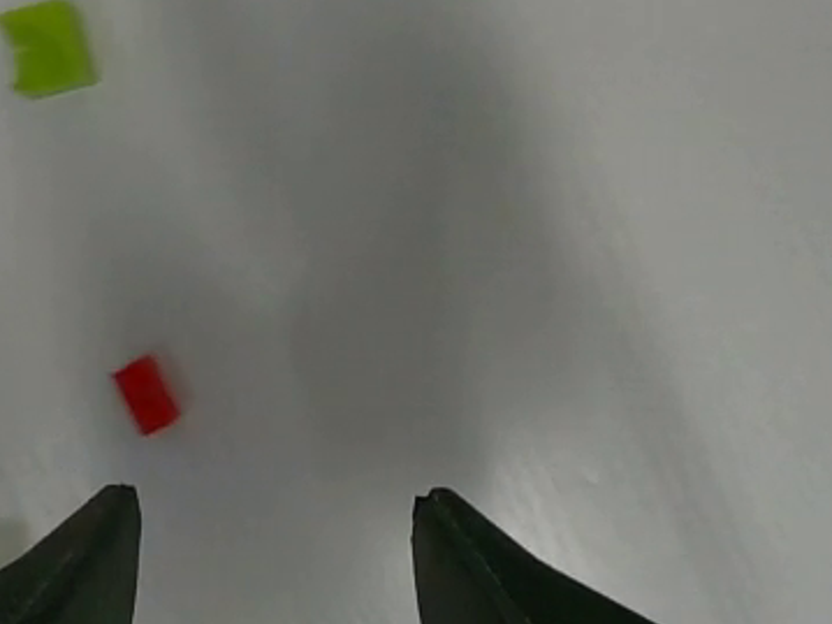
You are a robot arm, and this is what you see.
the tiny yellow-green lego at pixel (x=45, y=33) width: 0.015 m
camera-to-tiny yellow-green lego at pixel (x=45, y=33) distance: 0.191 m
